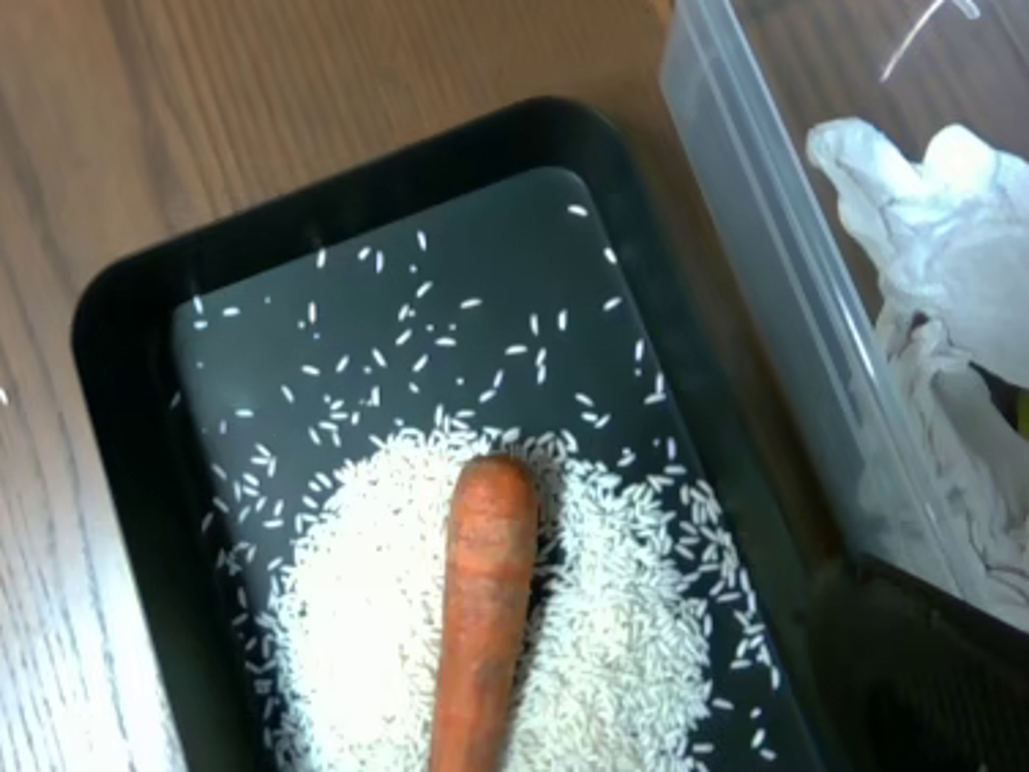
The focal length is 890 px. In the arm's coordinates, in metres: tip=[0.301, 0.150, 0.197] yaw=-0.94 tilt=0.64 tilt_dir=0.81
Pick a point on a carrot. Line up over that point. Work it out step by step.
Carrot: pixel (495, 508)
Where the gripper would land: (454, 504)
Error right in the image: about 0.012 m
Error up in the image: about -0.002 m
Image right, in the arm's axes = (cos(yaw), sin(yaw)) = (cos(-0.94), sin(-0.94)) = (0.590, -0.808)
Image up, in the arm's axes = (-sin(yaw), cos(yaw)) = (0.808, 0.590)
Move = error right * image right + error up * image up = 0.012 * (0.590, -0.808) + (-0.002) * (0.808, 0.590) = (0.005, -0.011) m
Goal = tip + move = (0.301, 0.150) + (0.005, -0.011) = (0.306, 0.139) m
Distance to move = sqrt(0.005^2 + (-0.011)^2) = 0.012 m
Lined up before moving (within 0.02 m)? 0.012 < 0.02, so yes
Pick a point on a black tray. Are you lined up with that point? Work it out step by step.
Black tray: pixel (186, 364)
Where the gripper would land: (454, 504)
Error right in the image: about -0.097 m
Error up in the image: about 0.045 m
Image right, in the arm's axes = (cos(yaw), sin(yaw)) = (cos(-0.94), sin(-0.94)) = (0.590, -0.808)
Image up, in the arm's axes = (-sin(yaw), cos(yaw)) = (0.808, 0.590)
Move = error right * image right + error up * image up = -0.097 * (0.590, -0.808) + 0.045 * (0.808, 0.590) = (-0.021, 0.105) m
Goal = tip + move = (0.301, 0.150) + (-0.021, 0.105) = (0.280, 0.255) m
Distance to move = sqrt((-0.021)^2 + 0.105^2) = 0.107 m
Lined up (within 0.02 m)? 0.107 >= 0.02, so no
